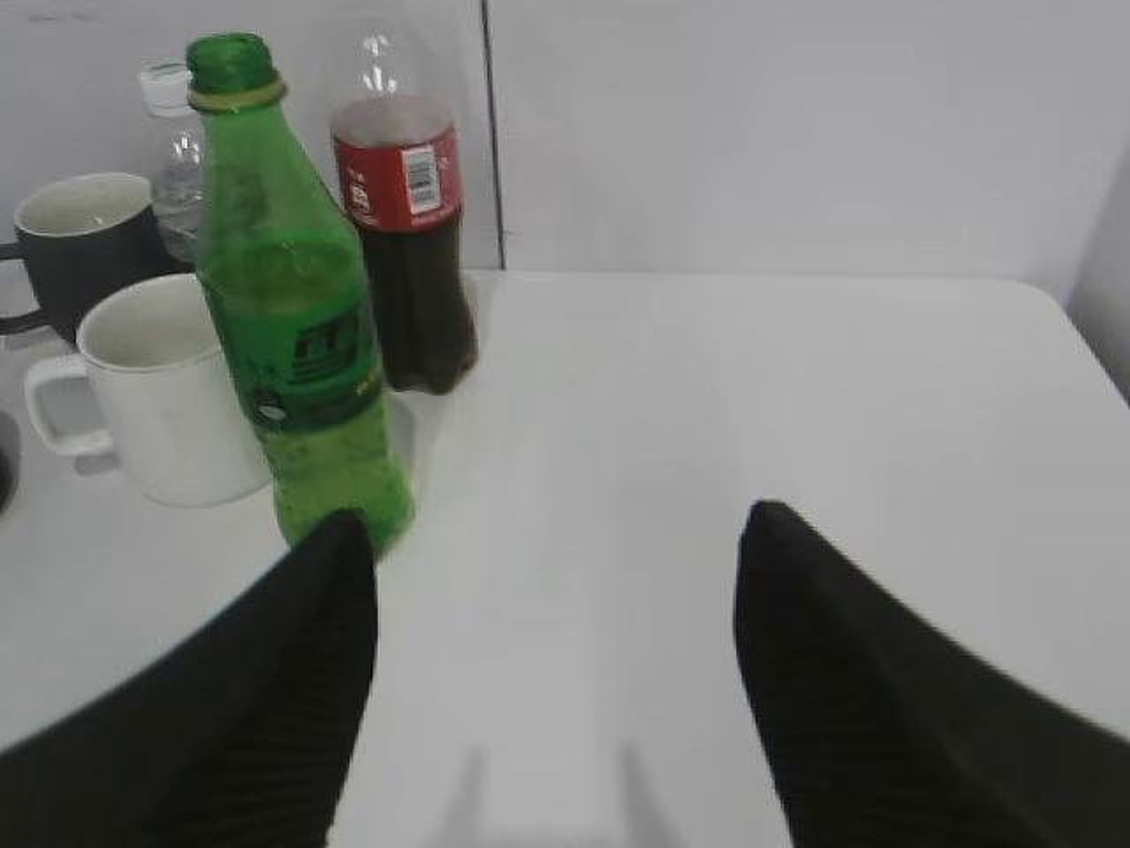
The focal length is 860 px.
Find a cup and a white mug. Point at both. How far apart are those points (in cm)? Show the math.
Cup: at (89, 239), depth ≈ 48.7 cm
White mug: at (170, 449), depth ≈ 41.0 cm
Difference across the image ≈ 13.8 cm
Depth difference = 48.7 − 41.0 = 7.7 cm
Total distance = √(difference across the image² + depth difference²) = √(13.8² + 7.7²) = 15.8 cm
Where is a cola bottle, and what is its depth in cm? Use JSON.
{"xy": [394, 131], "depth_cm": 40.9}
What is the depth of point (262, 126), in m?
0.293
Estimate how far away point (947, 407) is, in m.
0.481
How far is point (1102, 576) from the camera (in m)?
0.391
